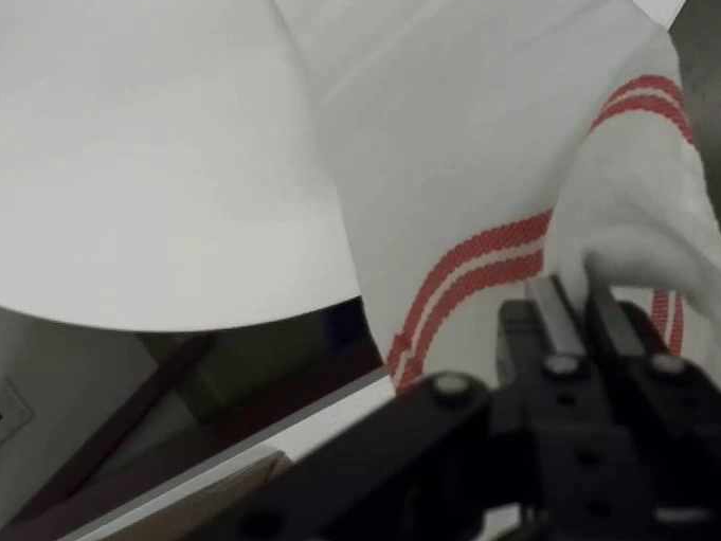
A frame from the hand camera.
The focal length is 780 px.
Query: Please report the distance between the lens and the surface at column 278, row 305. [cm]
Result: 64.2
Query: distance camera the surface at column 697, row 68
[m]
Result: 1.231
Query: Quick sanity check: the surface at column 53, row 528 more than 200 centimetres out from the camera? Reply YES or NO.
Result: NO
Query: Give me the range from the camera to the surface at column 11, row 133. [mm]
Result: 648
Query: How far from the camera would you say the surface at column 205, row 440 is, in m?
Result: 0.778
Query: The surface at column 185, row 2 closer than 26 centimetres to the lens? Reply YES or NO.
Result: NO
